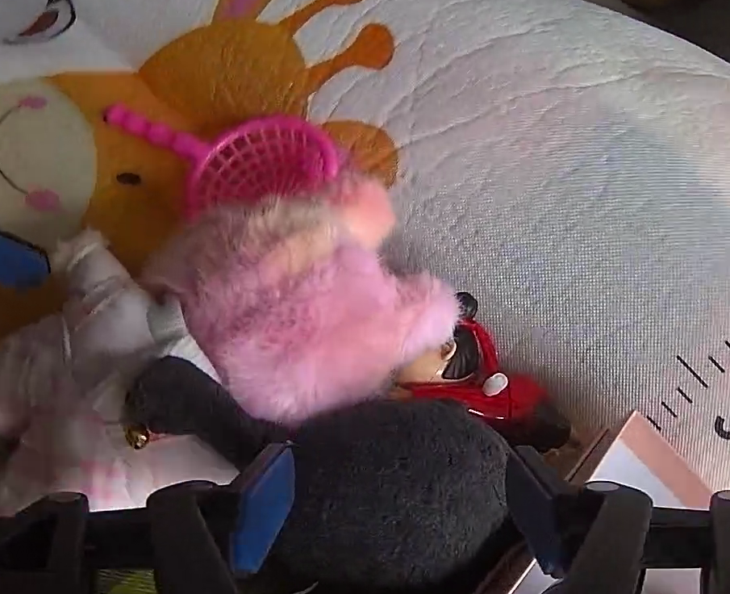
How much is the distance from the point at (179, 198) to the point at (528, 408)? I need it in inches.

8.1 inches

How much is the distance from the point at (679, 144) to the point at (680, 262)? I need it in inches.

2.2 inches

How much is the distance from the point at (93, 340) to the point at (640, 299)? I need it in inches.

8.4 inches

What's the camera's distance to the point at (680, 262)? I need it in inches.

9.2 inches

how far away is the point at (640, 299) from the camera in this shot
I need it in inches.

9.5 inches

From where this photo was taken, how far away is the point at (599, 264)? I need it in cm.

24.8 centimeters

